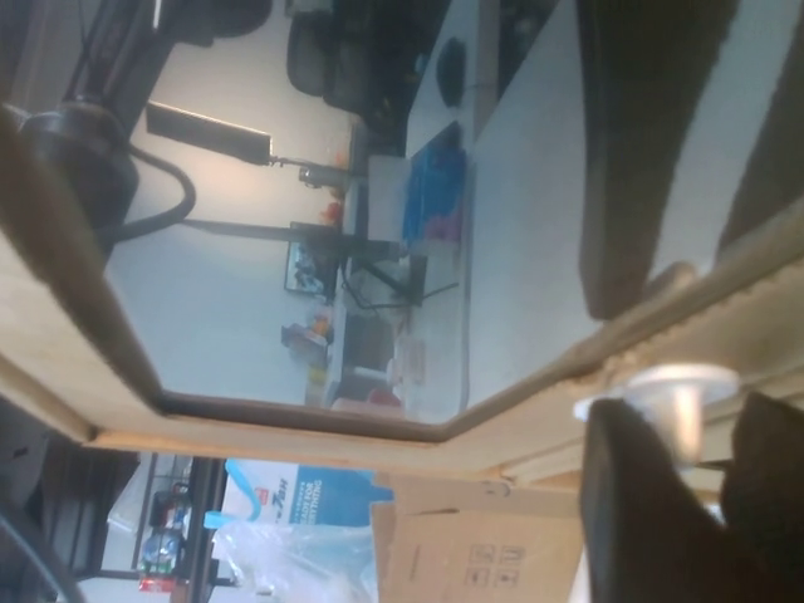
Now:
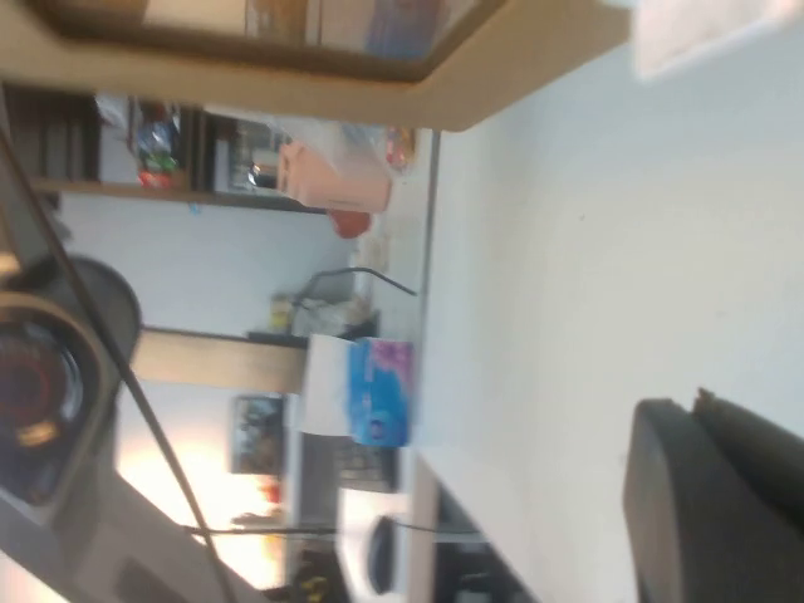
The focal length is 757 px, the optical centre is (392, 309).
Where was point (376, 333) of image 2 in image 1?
out of view
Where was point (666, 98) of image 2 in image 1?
out of view
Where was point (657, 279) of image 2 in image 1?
out of view
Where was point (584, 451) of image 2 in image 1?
out of view
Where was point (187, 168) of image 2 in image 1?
[189, 580]
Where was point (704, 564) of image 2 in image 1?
on the gripper
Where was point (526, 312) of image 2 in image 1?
out of view
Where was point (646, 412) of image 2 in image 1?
on the gripper
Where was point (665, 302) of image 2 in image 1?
out of view
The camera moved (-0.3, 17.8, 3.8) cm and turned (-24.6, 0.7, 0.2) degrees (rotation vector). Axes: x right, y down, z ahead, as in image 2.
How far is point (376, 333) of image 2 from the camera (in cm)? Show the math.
Same point in image 1: out of view, so can't triangulate
Depth by eye ≈ 125.9 cm
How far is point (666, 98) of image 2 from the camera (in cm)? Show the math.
Same point in image 1: out of view, so can't triangulate
Depth by eye ≈ 40.7 cm
